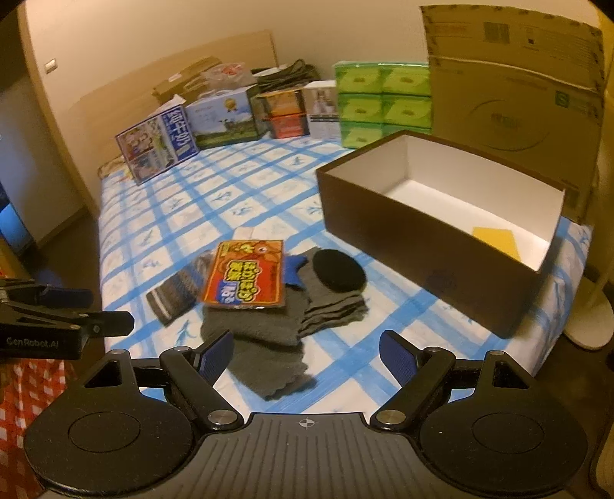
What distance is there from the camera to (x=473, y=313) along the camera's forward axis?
31.3cm

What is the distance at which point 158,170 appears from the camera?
946 mm

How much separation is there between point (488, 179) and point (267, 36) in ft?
6.310

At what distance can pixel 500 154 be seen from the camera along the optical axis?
0.471 meters

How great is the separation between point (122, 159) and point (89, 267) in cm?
78.1

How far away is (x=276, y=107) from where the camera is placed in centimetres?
86.8

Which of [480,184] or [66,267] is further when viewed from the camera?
[66,267]

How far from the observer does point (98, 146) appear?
4.247ft

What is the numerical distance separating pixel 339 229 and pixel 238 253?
165 millimetres

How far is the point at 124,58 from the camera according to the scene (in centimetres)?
112.5

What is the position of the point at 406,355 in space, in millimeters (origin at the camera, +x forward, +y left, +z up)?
(103, -39, -35)

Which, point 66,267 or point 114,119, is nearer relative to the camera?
point 114,119

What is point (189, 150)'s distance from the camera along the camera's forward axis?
99.4 cm

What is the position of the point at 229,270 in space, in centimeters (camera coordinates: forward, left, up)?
(39.5, 10.7, -0.7)

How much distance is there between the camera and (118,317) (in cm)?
18.1

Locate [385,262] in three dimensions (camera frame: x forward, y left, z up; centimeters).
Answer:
(41.3, -11.7, 0.4)

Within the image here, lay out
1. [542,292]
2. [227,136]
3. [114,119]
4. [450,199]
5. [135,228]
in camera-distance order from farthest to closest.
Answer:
[114,119], [227,136], [135,228], [450,199], [542,292]

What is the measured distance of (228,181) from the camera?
742 millimetres

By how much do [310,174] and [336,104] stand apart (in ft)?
0.861

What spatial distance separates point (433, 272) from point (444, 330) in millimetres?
75

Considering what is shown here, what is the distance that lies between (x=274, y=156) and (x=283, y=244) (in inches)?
18.22

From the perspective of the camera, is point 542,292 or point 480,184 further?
point 480,184

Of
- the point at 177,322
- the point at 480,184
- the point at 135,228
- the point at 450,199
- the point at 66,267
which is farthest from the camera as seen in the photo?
the point at 66,267
